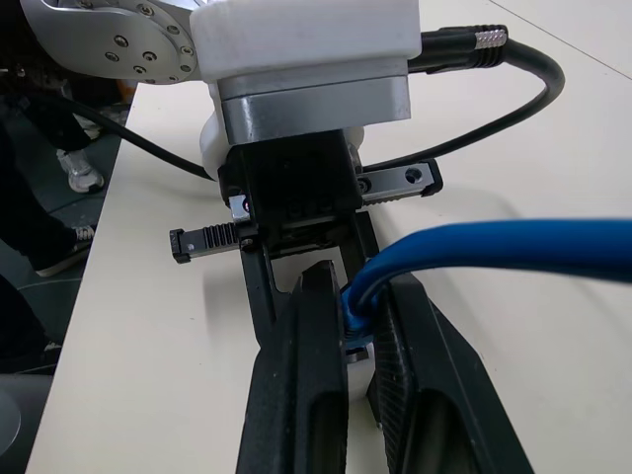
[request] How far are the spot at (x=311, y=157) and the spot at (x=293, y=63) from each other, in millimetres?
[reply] 50 millimetres
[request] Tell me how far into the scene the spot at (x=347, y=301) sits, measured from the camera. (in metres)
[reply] 0.080 metres
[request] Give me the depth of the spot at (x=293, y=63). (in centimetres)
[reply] 7.6 centimetres
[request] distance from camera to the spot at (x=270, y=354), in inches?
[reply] 2.6 inches
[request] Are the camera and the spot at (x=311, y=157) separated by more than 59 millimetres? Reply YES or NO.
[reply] YES
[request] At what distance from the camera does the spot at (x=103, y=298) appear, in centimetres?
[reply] 18.9 centimetres
